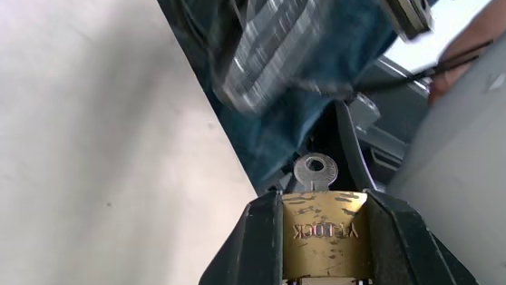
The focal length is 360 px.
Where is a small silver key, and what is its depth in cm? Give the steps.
Position in the image: (315, 169)
Edge pixels: (294, 172), (336, 172)
Apparent size = 336 - 294 = 42 px
Actual size: about 1.3 cm
Distance = focal length * actual size / apparent size = 360 * 1.3 / 42 = 11.1 cm
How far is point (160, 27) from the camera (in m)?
0.274
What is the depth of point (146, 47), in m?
0.251
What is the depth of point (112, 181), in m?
0.176
